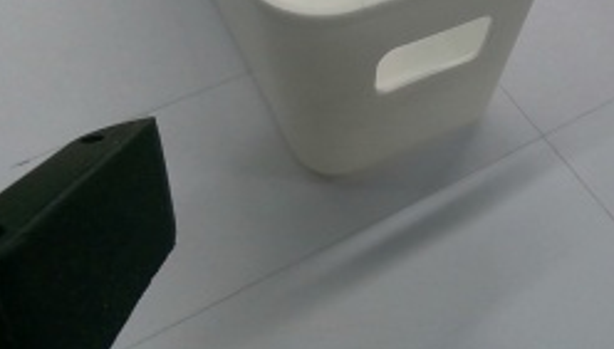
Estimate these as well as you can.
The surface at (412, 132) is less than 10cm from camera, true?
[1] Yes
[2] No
2
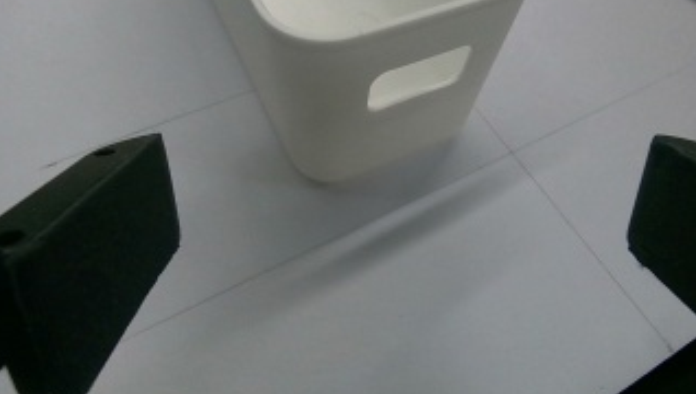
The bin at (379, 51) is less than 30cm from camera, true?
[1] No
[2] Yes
2
